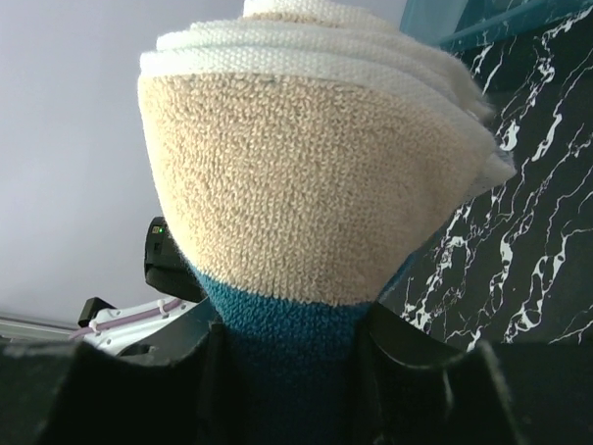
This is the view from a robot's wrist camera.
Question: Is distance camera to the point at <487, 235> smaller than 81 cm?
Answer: yes

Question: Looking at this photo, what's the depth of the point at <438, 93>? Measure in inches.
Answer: approx. 3.4 in

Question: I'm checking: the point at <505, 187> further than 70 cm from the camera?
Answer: no

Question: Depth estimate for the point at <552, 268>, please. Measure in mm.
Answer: approx. 367 mm

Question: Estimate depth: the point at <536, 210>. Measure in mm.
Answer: approx. 399 mm

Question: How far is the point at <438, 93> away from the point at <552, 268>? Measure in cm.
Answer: approx. 36.0 cm

